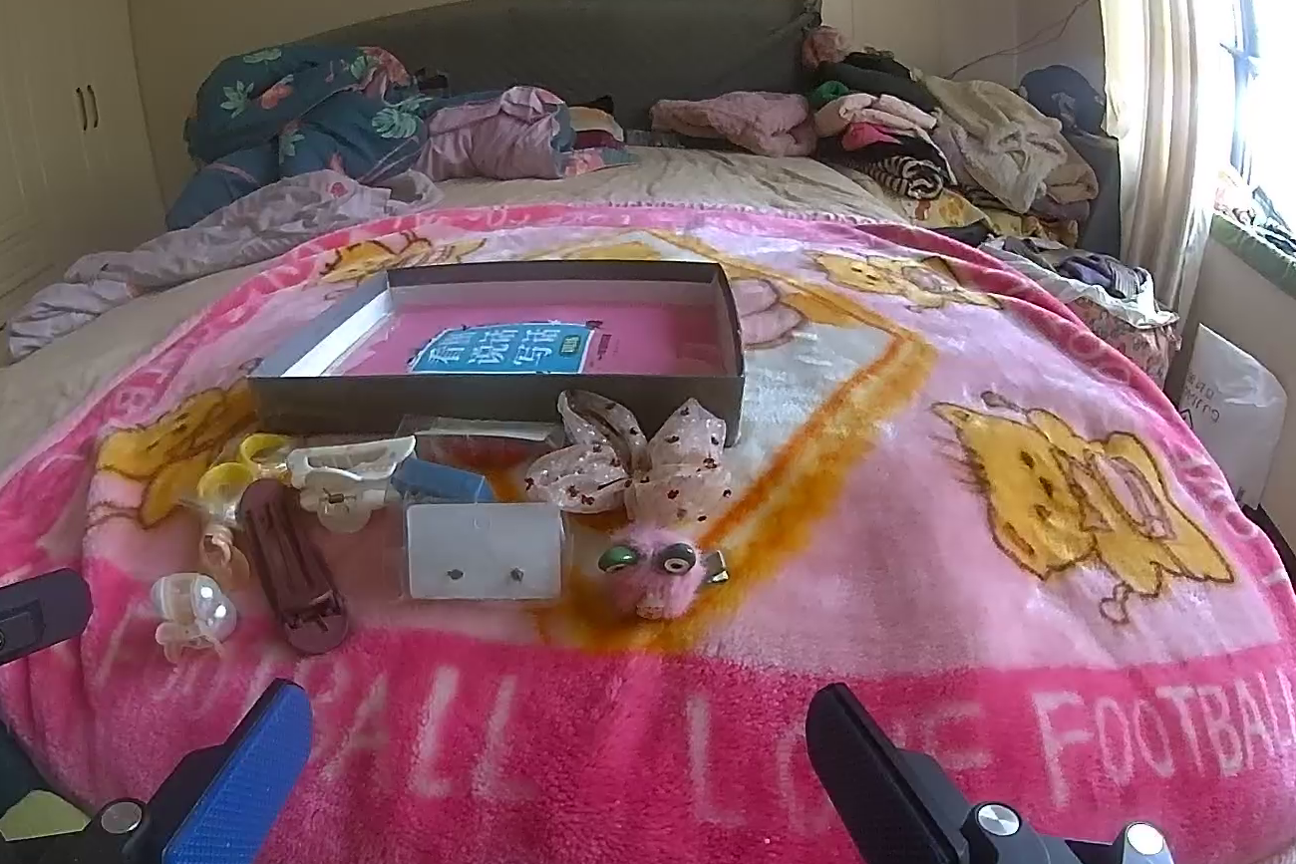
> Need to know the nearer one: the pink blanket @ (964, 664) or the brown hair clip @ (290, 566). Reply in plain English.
The pink blanket is closer to the camera.
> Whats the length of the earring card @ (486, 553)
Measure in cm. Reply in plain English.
I'd put the earring card @ (486, 553) at 6.7 centimetres.
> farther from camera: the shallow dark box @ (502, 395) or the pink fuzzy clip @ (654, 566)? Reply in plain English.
The shallow dark box, I'd say.
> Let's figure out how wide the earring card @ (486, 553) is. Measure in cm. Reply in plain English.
4.0 centimetres or so.
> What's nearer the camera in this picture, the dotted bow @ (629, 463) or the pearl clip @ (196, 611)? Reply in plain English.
The closer one is the pearl clip.
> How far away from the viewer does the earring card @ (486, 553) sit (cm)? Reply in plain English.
Close to 25.0 centimetres.
